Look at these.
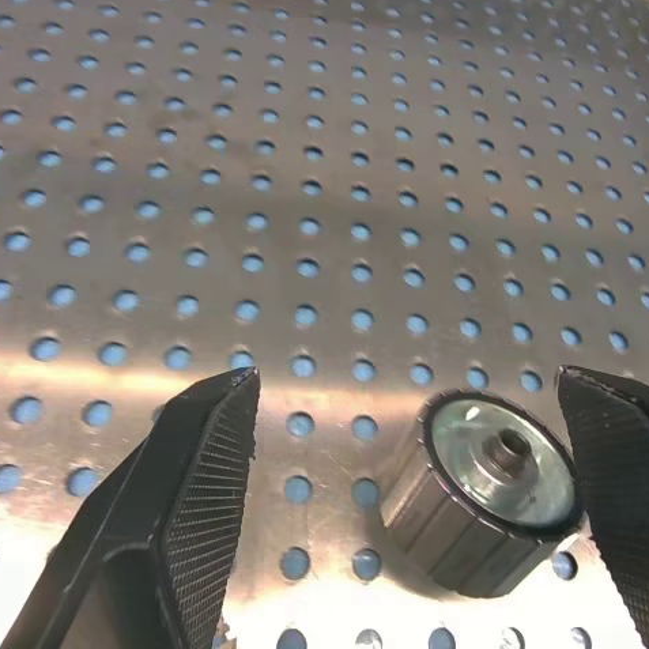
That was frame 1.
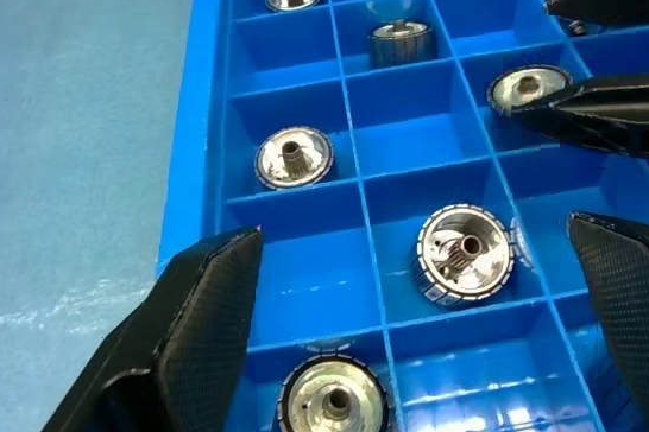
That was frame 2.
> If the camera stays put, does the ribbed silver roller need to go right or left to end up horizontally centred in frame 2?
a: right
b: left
b: left
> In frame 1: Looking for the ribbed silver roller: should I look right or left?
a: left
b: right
b: right
